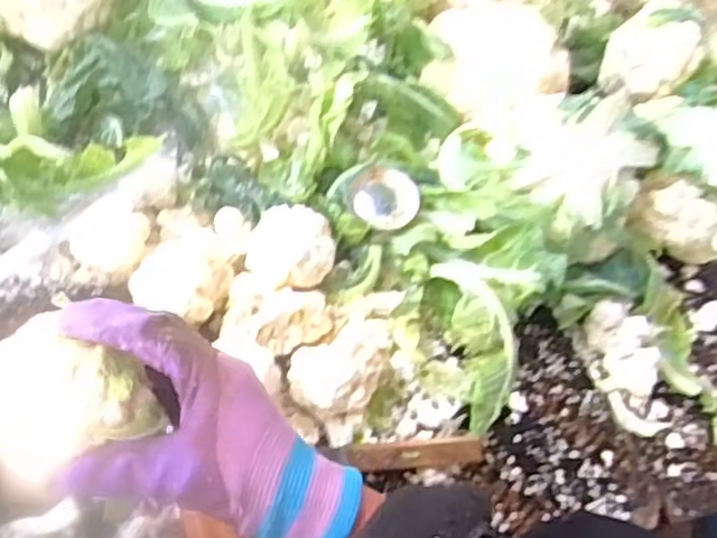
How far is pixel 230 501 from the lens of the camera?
33.6 centimetres

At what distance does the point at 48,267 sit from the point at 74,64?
0.782 feet

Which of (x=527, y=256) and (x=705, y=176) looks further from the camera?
(x=705, y=176)

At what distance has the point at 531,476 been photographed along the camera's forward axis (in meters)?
0.599

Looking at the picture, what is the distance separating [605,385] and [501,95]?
11.66 inches

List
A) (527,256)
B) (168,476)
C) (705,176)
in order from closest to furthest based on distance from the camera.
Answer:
(168,476) → (527,256) → (705,176)

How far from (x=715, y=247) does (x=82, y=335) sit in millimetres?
608

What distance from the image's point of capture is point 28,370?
13.54 inches

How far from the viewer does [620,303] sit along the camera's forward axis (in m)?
0.691

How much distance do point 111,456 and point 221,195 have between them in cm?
39.4

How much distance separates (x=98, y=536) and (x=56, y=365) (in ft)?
0.693

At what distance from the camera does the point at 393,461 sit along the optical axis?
0.558 metres

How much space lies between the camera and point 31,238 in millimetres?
596

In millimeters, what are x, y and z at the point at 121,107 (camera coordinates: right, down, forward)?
(-252, -172, 753)

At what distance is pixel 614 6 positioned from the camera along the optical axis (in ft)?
3.509

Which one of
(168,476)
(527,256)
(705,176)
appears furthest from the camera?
(705,176)

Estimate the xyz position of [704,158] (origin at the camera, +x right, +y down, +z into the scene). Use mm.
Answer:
(307, -99, 710)

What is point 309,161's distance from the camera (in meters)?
0.692

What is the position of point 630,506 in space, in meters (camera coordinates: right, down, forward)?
(0.208, 0.185, 0.594)

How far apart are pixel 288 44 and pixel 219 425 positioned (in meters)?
0.507

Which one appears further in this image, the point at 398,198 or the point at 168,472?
the point at 398,198

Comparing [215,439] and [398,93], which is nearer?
[215,439]

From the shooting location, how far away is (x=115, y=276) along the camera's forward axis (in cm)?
62.2
